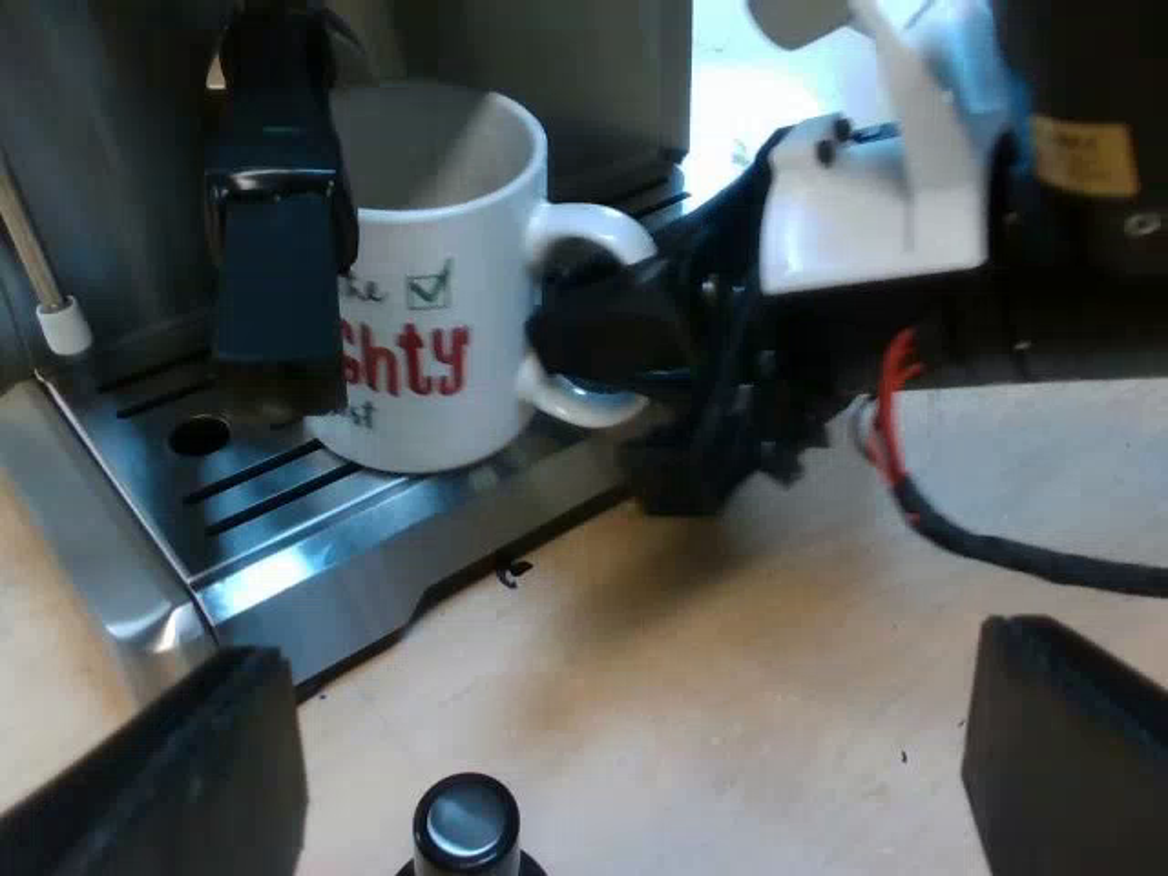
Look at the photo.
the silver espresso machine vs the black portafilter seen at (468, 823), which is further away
Comparing the silver espresso machine with the black portafilter seen at (468, 823), the object at greater depth is the silver espresso machine.
